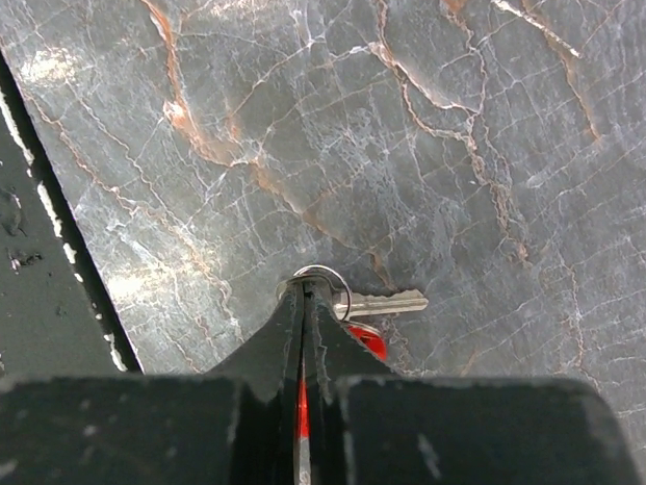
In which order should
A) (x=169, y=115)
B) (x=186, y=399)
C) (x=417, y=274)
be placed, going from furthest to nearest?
(x=417, y=274), (x=169, y=115), (x=186, y=399)

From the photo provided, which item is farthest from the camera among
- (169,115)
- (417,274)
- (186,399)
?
(417,274)

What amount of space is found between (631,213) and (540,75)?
0.196 ft

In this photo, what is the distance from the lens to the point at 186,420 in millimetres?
31

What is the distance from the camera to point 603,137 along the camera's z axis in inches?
5.99

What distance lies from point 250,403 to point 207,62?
12.2 centimetres

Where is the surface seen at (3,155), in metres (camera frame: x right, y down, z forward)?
(-0.100, -0.027, 0.136)

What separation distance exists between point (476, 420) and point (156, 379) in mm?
23

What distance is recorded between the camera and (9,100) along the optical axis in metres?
0.133

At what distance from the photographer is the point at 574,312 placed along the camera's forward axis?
0.167 m

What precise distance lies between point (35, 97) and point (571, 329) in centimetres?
19.9

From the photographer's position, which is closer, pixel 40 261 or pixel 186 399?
pixel 186 399

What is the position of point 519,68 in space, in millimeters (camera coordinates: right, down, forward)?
(62, -55, 144)

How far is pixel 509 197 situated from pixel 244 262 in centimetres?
9.2

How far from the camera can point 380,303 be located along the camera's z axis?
0.159 m

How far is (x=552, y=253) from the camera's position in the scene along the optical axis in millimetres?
161

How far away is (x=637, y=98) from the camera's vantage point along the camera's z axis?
150 millimetres

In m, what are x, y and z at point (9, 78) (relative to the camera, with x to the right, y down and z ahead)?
(-0.095, -0.050, 0.132)

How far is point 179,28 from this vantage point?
0.434 feet

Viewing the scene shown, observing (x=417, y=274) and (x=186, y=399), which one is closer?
(x=186, y=399)

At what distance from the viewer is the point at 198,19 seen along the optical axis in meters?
0.132

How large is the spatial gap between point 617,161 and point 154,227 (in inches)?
6.18
